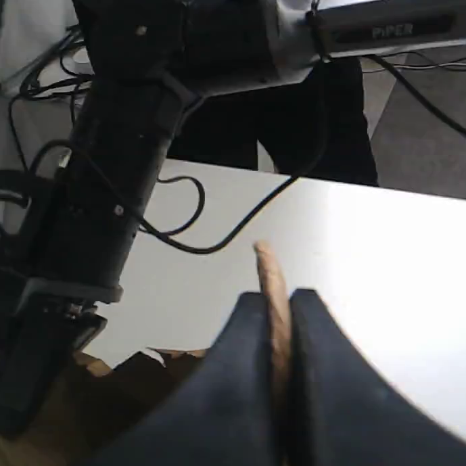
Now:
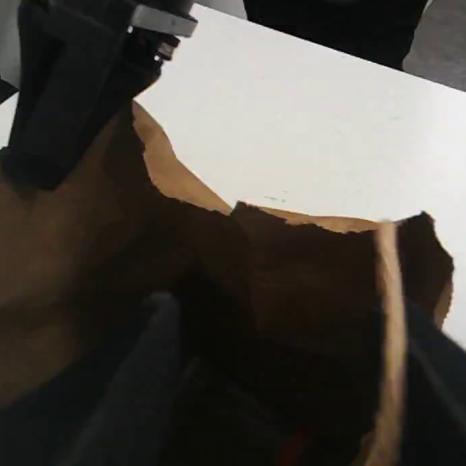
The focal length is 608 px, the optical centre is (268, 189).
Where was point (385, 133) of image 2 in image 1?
[358, 244]
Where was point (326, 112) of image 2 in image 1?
[304, 235]
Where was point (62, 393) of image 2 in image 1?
on the gripper
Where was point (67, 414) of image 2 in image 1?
on the gripper
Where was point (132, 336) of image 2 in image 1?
on the gripper
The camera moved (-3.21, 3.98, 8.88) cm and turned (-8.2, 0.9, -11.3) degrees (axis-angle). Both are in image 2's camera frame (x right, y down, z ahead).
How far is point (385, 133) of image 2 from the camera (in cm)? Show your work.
In image 1: (358, 244)
Lens distortion: small
With the camera's turn undone = (358, 244) rotated by (8.2, -0.9, 11.3) degrees = (344, 173)
Shift in x = 344 - 385 = -41 px
Pixels from centre = 344 - 268 = 76 px
Depth = (focal length × move right - pixels from centre × move ahead) / shift = (608 × (-3.21) - 76 × 8.88) / (-41) = (-1951.68 - 674.88) / (-41) = -2626.56 / (-41) = 64.1 cm
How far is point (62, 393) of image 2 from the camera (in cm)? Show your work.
In image 1: it moves with the camera, so can't triangulate
Depth by eye ≈ 8.0 cm
